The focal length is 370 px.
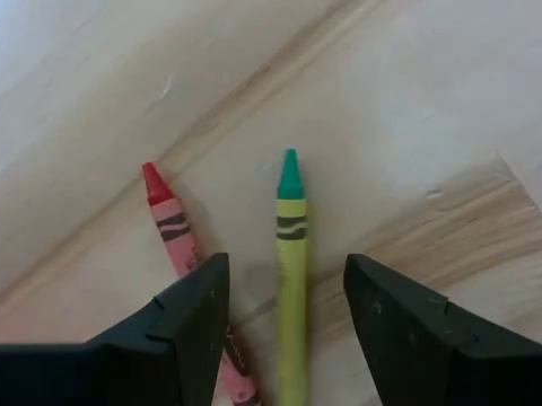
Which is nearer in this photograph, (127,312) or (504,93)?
(504,93)

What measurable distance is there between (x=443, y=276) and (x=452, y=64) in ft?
0.19

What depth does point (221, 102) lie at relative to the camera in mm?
106

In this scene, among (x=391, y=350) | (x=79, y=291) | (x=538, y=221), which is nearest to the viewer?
(x=391, y=350)

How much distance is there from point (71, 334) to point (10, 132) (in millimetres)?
72

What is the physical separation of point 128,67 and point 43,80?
0.03 meters

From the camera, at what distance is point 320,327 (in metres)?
0.11

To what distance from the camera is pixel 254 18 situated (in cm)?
10.2

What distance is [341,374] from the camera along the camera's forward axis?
0.373ft

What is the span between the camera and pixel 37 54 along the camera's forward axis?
0.11 m

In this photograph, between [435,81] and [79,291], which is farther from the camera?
[79,291]

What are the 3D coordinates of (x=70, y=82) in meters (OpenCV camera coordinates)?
(-0.063, -0.037, 0.111)

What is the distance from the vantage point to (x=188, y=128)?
4.27 inches

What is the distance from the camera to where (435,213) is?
0.10 m

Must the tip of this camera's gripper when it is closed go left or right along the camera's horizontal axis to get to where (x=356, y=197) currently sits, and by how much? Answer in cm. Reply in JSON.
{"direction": "right", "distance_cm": 1.8}

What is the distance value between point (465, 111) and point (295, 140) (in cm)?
4.6

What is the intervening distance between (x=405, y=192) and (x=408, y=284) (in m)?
0.03

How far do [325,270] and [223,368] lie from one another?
4.4 cm

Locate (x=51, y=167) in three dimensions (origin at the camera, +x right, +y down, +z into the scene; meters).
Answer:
(-0.072, -0.012, 0.116)

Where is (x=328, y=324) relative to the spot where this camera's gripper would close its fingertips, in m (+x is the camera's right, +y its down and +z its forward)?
(0.011, 0.017, 0.002)

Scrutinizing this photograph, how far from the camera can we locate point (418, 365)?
7.0cm

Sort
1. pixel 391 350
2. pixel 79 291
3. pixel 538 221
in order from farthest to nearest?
pixel 79 291
pixel 538 221
pixel 391 350

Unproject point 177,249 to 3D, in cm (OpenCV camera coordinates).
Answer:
(-2.8, 1.4, 10.9)

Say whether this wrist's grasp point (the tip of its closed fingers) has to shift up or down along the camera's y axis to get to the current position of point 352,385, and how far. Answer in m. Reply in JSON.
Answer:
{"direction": "down", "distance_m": 0.037}

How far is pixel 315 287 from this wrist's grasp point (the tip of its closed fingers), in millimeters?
9

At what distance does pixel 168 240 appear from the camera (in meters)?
0.11

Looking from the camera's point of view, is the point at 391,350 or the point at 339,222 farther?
the point at 339,222
